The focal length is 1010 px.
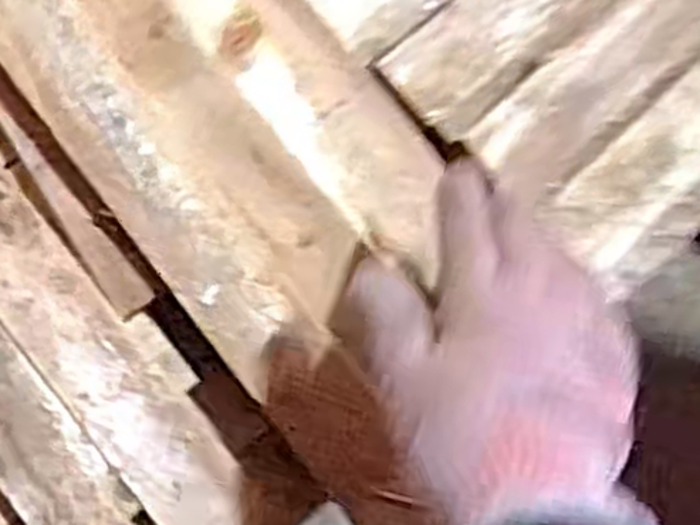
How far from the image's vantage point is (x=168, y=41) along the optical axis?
21.40 inches

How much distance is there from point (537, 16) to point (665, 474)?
436 mm

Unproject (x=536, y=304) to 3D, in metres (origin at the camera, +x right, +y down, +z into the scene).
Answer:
(0.078, 0.017, 0.472)

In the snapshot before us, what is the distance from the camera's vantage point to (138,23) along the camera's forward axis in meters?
0.540

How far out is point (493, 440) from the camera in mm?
407

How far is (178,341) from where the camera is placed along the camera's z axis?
565mm

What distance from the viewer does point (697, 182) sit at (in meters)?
0.675

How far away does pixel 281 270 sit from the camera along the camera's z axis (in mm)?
546

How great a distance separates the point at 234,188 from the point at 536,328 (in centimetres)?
17.8

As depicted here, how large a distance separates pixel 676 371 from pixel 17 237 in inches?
23.82

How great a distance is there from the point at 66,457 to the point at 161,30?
236 millimetres

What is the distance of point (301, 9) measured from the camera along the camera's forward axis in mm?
604

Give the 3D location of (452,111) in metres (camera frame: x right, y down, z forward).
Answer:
(0.058, -0.093, 0.627)

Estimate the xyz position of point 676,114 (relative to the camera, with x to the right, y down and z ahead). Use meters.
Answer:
(0.196, -0.095, 0.666)

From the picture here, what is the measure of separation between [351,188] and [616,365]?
0.187 metres

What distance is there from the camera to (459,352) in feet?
1.421

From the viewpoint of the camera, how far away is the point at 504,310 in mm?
457
